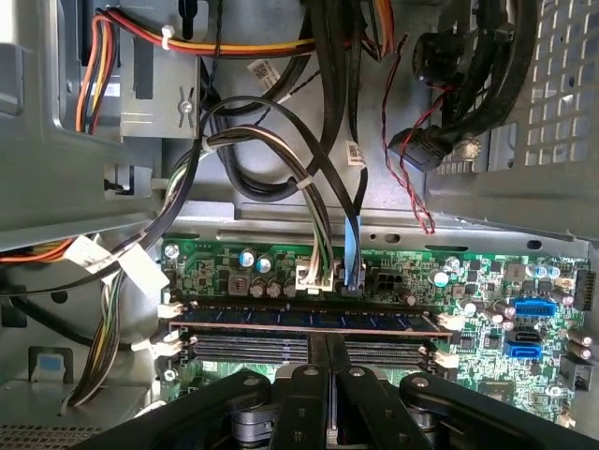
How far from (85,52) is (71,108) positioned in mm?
33

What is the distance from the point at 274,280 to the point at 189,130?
91 millimetres

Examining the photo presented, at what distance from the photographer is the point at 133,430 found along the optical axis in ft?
0.264

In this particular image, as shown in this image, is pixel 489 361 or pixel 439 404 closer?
pixel 439 404

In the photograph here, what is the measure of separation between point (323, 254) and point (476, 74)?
91 mm

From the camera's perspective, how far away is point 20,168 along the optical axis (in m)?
0.103

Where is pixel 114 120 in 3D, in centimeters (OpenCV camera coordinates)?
(-10.2, -5.9, 20.1)

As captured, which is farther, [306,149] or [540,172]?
[306,149]

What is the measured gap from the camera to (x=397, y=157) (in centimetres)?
21.0

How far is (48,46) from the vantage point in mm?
111

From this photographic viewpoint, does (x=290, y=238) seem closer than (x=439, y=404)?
No

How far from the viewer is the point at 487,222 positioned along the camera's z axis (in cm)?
14.8

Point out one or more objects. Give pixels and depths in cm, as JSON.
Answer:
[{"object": "ram", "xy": [281, 320], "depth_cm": 18.5}]

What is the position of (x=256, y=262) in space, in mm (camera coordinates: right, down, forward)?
(-23, 18, 200)

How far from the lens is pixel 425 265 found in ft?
0.682

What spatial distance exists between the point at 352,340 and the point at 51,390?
0.594 feet

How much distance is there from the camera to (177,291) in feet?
0.676

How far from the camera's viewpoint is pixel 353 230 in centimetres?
17.2
